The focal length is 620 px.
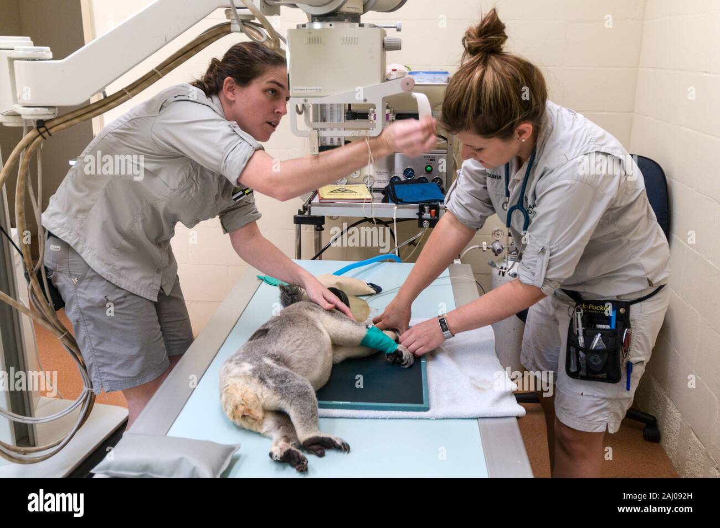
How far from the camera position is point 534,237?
1.52 metres

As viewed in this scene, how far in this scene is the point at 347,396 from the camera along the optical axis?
1.47 m

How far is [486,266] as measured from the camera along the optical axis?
372cm

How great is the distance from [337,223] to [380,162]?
0.71m

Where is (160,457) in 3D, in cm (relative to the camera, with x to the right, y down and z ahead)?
(-37, 36, 115)

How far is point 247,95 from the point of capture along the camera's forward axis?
1711 mm

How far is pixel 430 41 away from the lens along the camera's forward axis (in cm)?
338

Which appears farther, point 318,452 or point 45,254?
point 45,254

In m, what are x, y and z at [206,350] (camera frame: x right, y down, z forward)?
(-0.42, 0.24, 1.71)

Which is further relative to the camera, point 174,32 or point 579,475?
point 579,475

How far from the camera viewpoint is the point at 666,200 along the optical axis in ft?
8.83

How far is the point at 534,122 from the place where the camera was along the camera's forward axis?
4.91 ft

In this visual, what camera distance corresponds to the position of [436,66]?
11.2ft

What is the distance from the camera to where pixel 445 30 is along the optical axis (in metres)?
3.36

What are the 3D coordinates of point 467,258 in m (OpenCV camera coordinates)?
(0.64, -0.03, 3.70)

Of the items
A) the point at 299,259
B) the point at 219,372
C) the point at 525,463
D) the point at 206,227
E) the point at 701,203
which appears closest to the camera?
the point at 525,463

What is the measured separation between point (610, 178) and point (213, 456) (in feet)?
3.56

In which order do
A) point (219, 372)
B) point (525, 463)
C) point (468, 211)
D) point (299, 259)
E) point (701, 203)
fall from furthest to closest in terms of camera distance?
point (299, 259)
point (701, 203)
point (468, 211)
point (219, 372)
point (525, 463)

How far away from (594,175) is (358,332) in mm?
690

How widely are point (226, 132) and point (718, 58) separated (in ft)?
6.26

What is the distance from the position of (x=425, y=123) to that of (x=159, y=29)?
622 mm

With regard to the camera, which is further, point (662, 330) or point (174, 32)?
point (662, 330)

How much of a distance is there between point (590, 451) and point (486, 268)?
200 centimetres
